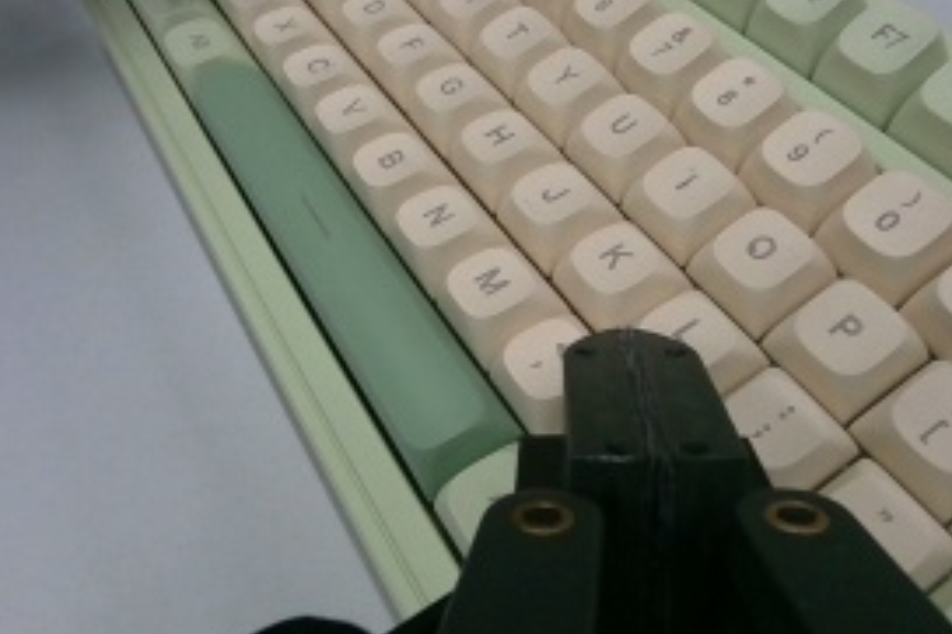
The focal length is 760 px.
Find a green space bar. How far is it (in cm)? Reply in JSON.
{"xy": [439, 408], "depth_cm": 11.7}
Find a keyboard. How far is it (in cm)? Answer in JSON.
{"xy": [526, 134], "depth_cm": 14.4}
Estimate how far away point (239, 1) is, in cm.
18.2
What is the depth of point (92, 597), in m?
0.136
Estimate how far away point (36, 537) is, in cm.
14.4
